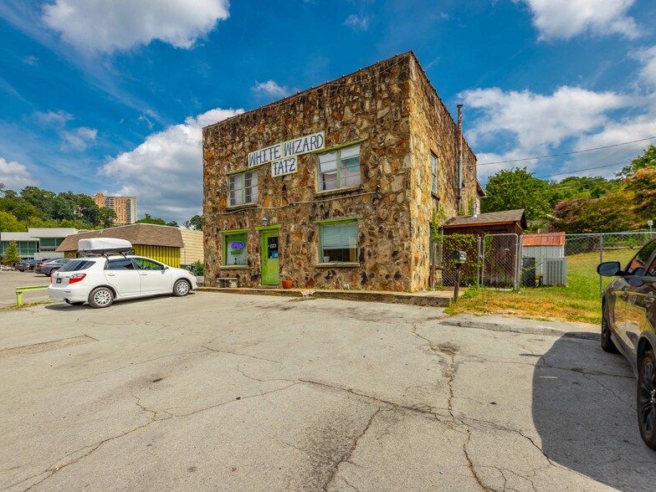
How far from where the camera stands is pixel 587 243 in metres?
28.0

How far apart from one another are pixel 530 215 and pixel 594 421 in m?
32.9

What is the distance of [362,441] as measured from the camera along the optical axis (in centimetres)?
259

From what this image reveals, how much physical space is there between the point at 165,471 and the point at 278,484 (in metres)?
0.83

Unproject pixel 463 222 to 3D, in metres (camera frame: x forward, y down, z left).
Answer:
(12.90, -0.94, -5.26)

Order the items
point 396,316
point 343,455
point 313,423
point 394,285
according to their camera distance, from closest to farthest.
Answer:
point 343,455 → point 313,423 → point 396,316 → point 394,285

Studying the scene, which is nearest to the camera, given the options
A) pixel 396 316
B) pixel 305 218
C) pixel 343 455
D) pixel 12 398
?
pixel 343 455

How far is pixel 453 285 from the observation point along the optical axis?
12.6 metres

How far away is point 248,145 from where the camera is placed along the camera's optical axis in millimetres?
14173

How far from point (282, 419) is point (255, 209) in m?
11.6

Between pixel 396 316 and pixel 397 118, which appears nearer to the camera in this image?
pixel 396 316

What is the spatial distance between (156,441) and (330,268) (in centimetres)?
932

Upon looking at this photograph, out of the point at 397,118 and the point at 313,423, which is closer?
the point at 313,423

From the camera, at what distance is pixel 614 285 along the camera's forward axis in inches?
174

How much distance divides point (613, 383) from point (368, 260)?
7.66 m

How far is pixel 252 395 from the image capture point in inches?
138

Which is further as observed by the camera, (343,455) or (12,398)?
(12,398)

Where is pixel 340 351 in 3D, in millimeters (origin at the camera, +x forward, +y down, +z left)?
(4966, 1596, -191)

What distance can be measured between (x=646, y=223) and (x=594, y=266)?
11.9m

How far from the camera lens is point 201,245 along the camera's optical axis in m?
34.0

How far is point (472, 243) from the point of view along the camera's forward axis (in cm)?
1199

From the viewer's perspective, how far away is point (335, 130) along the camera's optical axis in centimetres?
1175

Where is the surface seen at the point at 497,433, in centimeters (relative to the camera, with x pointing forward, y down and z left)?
(268, 152, -137)
